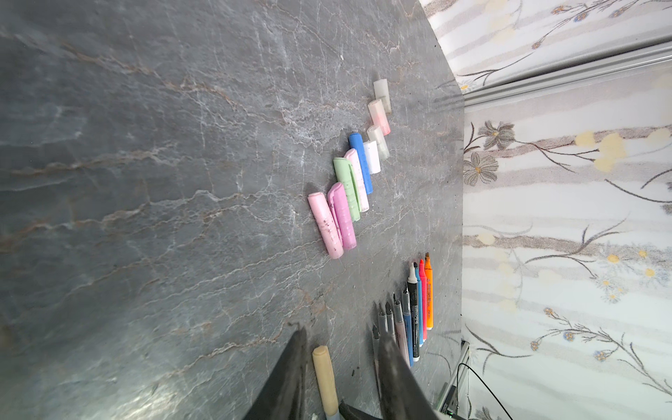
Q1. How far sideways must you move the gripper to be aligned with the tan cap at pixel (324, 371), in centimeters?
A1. 1.4 centimeters to the left

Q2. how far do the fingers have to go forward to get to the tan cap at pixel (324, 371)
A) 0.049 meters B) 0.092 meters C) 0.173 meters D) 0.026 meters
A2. A)

